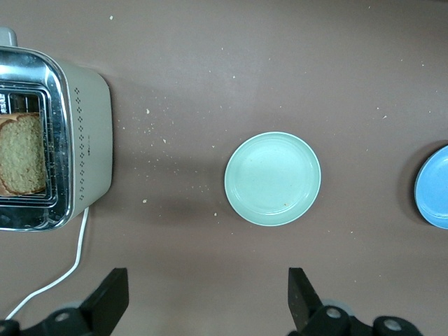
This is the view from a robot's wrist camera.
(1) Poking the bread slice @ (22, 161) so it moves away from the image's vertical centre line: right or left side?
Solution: Right
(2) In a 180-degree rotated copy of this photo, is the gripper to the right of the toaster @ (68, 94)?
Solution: No
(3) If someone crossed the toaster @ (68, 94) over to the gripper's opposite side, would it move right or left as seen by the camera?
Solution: Right
